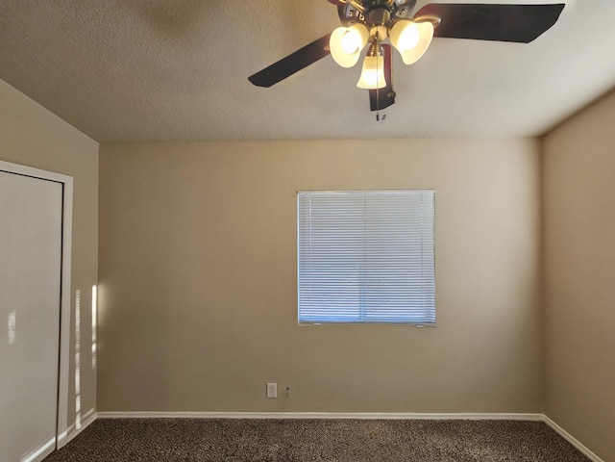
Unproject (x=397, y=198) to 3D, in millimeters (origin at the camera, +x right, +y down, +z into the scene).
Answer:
(795, -285, 2518)

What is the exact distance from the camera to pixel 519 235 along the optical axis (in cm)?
245

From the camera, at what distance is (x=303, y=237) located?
2.54 m

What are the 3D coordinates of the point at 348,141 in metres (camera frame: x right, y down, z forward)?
(0.36, -0.80, 2.53)

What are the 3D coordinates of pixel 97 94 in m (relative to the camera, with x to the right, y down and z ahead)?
(-1.34, -0.87, 1.81)

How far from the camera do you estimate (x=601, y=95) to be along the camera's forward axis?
1.84 m

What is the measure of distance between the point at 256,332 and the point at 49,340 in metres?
1.49

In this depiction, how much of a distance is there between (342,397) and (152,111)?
8.93 feet

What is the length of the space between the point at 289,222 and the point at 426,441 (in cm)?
201

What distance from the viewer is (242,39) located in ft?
4.41

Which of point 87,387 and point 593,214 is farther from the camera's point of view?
point 87,387

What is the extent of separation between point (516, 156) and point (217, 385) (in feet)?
10.8

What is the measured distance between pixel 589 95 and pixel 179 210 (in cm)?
312

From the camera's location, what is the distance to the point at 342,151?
2541 mm

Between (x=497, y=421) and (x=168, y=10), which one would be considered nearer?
(x=168, y=10)

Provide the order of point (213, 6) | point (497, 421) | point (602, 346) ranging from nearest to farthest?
point (213, 6) → point (602, 346) → point (497, 421)

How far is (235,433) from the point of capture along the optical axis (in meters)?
2.26

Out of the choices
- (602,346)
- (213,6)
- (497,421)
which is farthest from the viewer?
(497,421)

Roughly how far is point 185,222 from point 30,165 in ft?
3.51

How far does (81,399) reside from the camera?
7.65ft

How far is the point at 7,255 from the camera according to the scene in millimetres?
1802

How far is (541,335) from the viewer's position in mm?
2422

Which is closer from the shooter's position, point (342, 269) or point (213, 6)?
point (213, 6)
